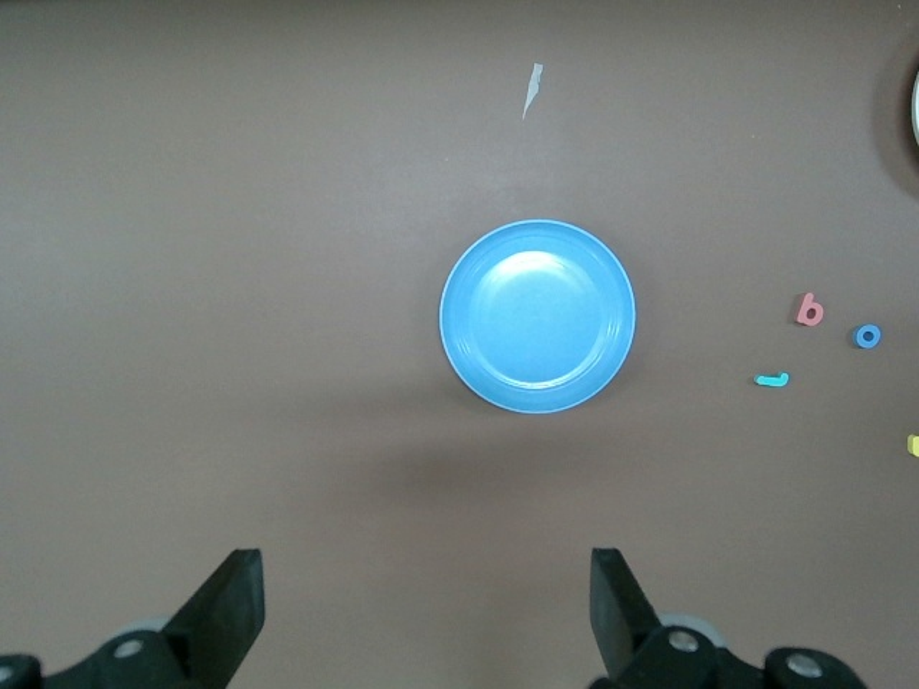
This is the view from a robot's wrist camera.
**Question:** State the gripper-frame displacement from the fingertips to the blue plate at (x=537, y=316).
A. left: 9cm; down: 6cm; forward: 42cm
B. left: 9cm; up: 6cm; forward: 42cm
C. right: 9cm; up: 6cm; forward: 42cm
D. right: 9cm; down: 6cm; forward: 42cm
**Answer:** C.

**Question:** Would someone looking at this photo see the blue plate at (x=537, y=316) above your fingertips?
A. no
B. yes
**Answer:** B.

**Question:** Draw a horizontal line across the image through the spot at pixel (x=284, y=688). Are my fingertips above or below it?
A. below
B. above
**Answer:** B.

